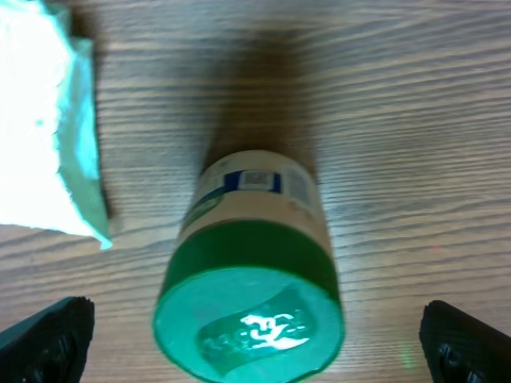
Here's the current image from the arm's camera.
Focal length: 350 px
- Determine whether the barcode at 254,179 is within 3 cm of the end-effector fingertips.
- No
